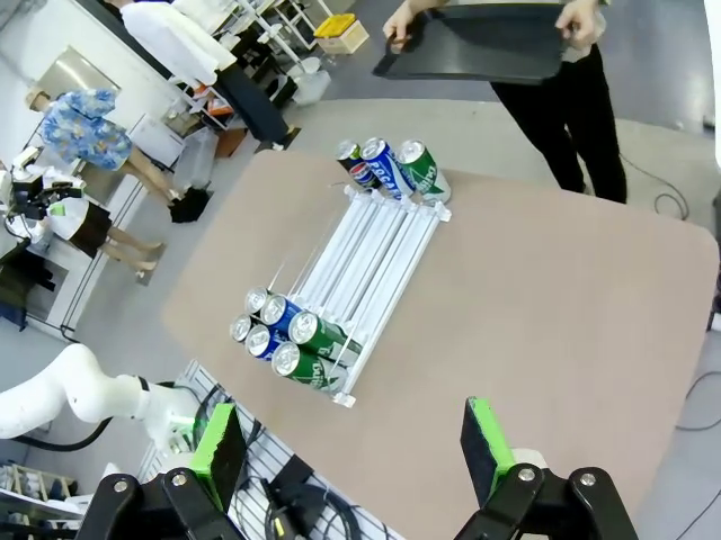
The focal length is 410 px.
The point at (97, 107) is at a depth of 2.2 meters.
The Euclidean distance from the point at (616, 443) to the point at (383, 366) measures 0.4 meters.
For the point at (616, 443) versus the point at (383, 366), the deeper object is the point at (383, 366).
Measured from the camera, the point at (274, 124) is 2.6 meters away.
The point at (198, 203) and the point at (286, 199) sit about 2.2 meters from each other.
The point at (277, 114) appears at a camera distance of 2.6 meters.
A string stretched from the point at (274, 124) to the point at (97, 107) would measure 1.2 meters.
